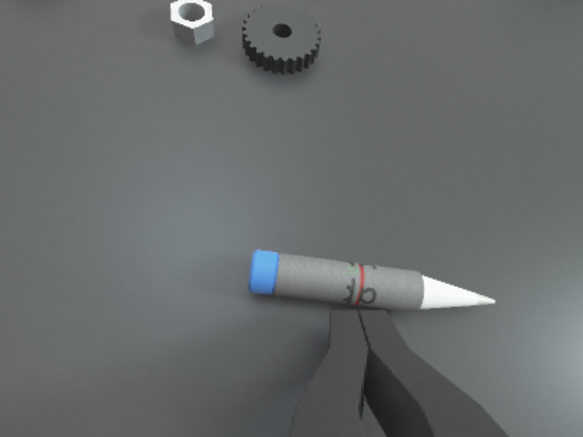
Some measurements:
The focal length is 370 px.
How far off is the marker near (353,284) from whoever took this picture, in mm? Close to 133 millimetres.
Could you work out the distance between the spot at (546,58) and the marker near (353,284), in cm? I'd say 19.3 centimetres.
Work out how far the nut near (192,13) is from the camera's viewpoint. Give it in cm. Its depth is about 19.0 centimetres.
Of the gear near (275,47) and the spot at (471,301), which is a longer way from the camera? That would be the gear near (275,47).
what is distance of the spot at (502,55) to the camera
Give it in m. It's roughly 0.209 metres from the lens.
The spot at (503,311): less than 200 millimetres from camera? Yes.
